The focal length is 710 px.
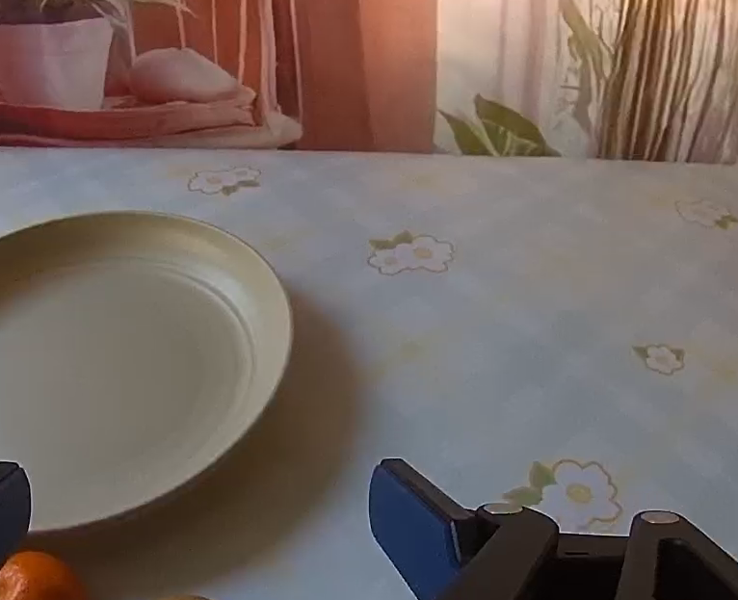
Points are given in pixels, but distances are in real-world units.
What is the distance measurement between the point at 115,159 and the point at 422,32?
0.25m

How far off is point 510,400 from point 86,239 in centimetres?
22.4

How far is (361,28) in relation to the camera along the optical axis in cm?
52.4

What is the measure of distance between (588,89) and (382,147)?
180 mm

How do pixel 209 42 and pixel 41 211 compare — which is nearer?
pixel 41 211

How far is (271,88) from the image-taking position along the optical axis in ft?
1.82

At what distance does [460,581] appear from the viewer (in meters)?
0.08

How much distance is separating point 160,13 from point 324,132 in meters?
0.16

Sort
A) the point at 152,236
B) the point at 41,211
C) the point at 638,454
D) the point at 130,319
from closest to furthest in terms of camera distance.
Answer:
1. the point at 638,454
2. the point at 130,319
3. the point at 152,236
4. the point at 41,211

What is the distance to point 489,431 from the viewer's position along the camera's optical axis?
28.5cm

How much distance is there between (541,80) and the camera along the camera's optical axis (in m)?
0.54

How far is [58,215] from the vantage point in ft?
1.32

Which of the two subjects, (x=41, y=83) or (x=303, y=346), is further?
(x=41, y=83)

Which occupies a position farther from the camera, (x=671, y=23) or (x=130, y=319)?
(x=671, y=23)

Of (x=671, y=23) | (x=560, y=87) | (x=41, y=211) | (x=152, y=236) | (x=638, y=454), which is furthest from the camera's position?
(x=560, y=87)

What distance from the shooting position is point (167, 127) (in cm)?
57.2

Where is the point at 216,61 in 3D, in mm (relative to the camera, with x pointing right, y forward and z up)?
(-114, 537, 189)

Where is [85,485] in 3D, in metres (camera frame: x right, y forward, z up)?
(-0.105, 0.250, -0.071)

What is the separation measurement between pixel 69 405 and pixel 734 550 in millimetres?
276

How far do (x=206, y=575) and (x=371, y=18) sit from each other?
42.5 cm

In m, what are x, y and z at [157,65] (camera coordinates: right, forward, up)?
(-0.163, 0.539, 0.189)

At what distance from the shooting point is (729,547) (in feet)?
0.79

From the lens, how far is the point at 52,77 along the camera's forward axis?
1.801 feet
